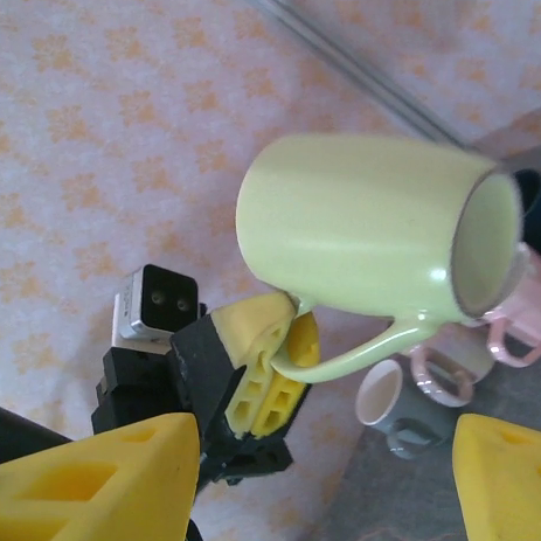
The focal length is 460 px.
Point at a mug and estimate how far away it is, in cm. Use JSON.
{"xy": [356, 227], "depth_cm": 16.9}
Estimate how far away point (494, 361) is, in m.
0.548
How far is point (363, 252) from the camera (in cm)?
16.9
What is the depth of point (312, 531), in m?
0.729
